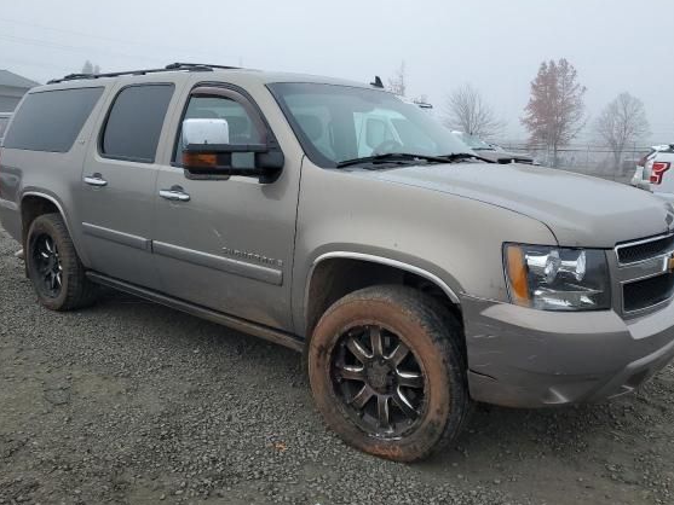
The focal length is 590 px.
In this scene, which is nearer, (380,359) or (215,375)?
(380,359)

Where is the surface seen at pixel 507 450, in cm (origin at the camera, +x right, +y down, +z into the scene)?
(86, 99, 299)

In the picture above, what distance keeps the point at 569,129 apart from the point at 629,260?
60.3 metres

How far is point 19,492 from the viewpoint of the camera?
8.18 ft

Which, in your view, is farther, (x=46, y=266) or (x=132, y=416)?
(x=46, y=266)

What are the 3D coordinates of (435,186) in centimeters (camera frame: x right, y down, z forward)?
(44, -30, 271)

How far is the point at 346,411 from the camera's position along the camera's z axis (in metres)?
2.95

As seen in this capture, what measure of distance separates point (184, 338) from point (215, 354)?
0.41m

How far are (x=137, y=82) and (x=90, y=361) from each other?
1967mm

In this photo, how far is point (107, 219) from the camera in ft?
13.6

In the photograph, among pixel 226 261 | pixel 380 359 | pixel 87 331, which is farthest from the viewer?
pixel 87 331

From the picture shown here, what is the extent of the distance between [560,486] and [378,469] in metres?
0.83

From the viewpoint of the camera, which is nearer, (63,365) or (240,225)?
(240,225)

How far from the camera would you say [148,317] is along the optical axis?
16.0 ft

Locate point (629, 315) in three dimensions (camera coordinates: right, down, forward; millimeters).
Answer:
(1237, 269, 2533)

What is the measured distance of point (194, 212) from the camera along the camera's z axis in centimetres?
348

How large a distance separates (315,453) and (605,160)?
32225 millimetres

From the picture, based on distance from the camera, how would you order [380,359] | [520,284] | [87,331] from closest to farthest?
[520,284] < [380,359] < [87,331]

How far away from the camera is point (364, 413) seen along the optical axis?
2.94 m

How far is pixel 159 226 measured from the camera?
375 centimetres

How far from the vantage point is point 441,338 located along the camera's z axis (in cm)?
258

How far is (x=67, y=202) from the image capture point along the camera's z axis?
177 inches

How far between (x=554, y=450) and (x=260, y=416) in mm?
1540
